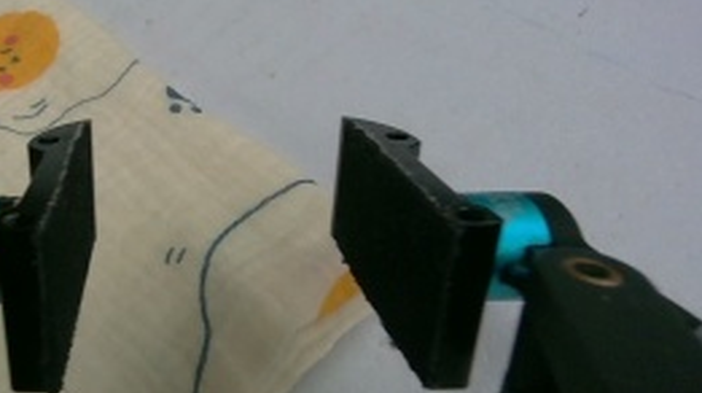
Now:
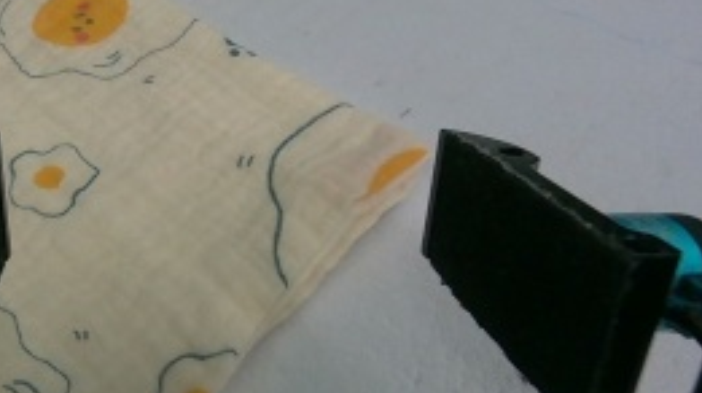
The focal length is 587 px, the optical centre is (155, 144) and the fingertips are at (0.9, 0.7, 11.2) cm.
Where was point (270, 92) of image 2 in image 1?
[215, 162]
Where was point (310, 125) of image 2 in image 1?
[260, 208]
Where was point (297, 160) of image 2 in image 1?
[237, 258]
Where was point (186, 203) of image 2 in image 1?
[100, 309]
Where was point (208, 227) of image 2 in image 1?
[120, 346]
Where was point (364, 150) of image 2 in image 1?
[320, 251]
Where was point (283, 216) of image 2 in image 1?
[211, 340]
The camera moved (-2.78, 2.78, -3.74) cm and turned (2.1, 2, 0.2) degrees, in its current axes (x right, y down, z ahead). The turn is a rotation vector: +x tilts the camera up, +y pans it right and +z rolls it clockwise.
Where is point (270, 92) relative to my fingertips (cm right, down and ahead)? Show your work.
Same point in image 1: (215, 162)
Lens distortion: small
Corrected for the turn = (215, 162) rotated by (-2.1, -2, -0.2) degrees = (195, 183)
Disparity in y = 183 - 92 = 91 px
Pixels from centre = 183 - 144 = 39 px
Depth = (focal length * move down - pixels from centre * move ahead) / disparity = (587 * 2.78 - 39 * (-3.74)) / 91 = (1631.86 - (-145.86)) / 91 = 1777.72 / 91 = 19.5 cm
Right of the camera = (x - centre x) * depth / focal length = (270 - 155) * 19.5 / 587 = 3.8 cm
Down from the camera = (y - centre y) * depth / focal length = (92 - 144) * 19.5 / 587 = -1.7 cm
From the fingertips = (right, down, depth) - fingertips = (3.8, -1.7, 19.5) - (0.9, 0.7, 11.2) = (2.9, -2.4, 8.3) cm
Between the fingers? no
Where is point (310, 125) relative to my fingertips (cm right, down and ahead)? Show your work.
Same point in image 1: (260, 208)
Lens distortion: small
Corrected for the turn = (260, 208) rotated by (-2.1, -2, -0.2) degrees = (240, 229)
Disparity in y = 229 - 125 = 104 px
Pixels from centre = 229 - 144 = 85 px
Depth = (focal length * move down - pixels from centre * move ahead) / disparity = (587 * 2.78 - 85 * (-3.74)) / 104 = (1631.86 - (-317.9)) / 104 = 1949.76 / 104 = 18.7 cm
Right of the camera = (x - centre x) * depth / focal length = (310 - 155) * 18.7 / 587 = 4.9 cm
Down from the camera = (y - centre y) * depth / focal length = (125 - 144) * 18.7 / 587 = -0.6 cm
From the fingertips = (right, down, depth) - fingertips = (4.9, -0.6, 18.7) - (0.9, 0.7, 11.2) = (4.0, -1.3, 7.5) cm
Between the fingers? no
